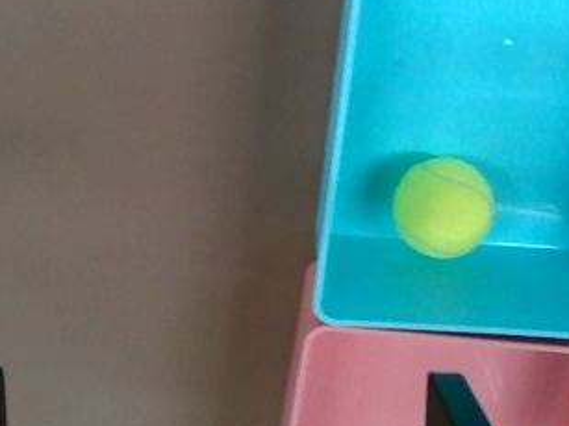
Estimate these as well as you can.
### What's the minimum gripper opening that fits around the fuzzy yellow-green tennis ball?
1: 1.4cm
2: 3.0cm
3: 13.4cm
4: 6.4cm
4

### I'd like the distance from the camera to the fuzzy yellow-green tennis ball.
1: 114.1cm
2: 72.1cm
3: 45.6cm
3

